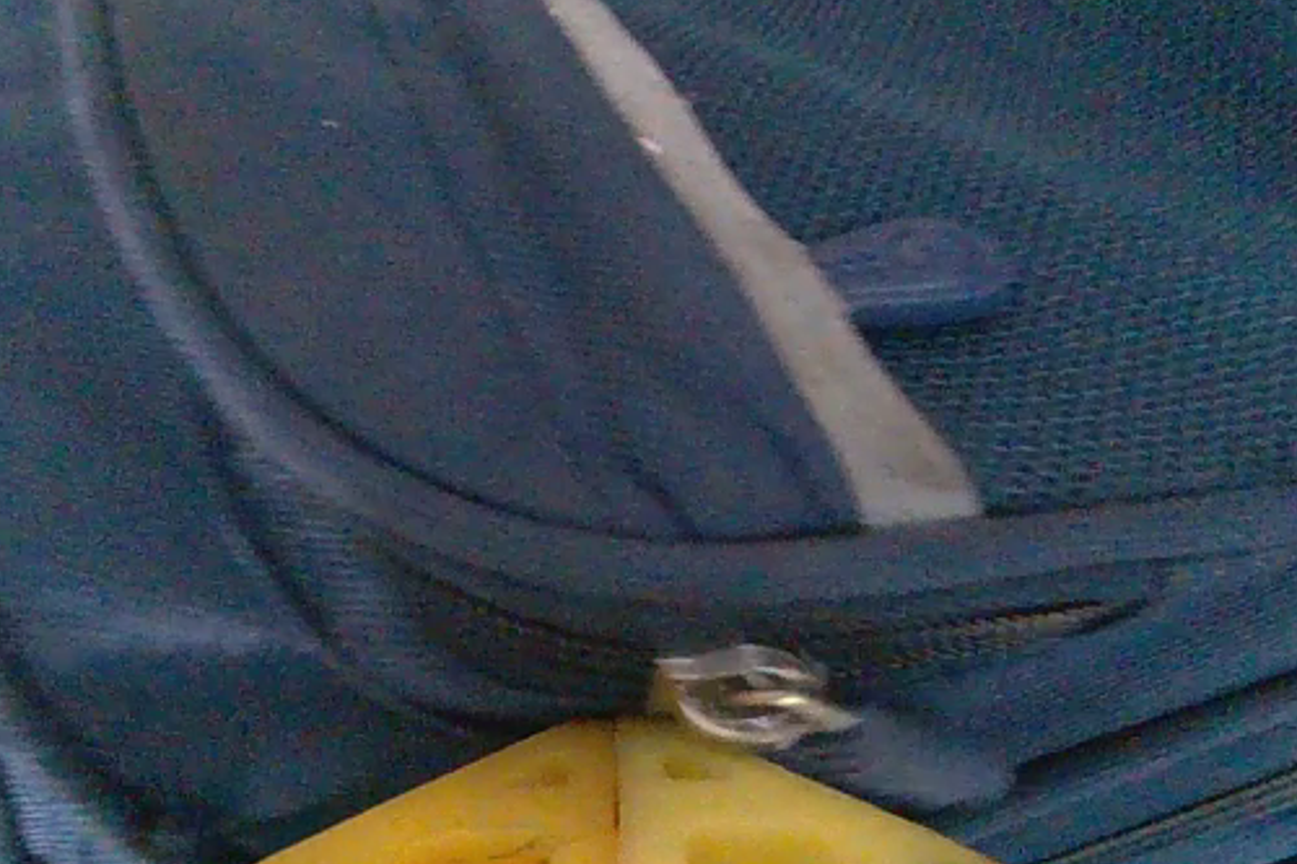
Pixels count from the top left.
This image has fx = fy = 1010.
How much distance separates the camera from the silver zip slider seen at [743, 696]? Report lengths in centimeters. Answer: 8.2 centimeters
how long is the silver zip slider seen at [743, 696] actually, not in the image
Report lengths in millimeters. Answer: 14 millimeters
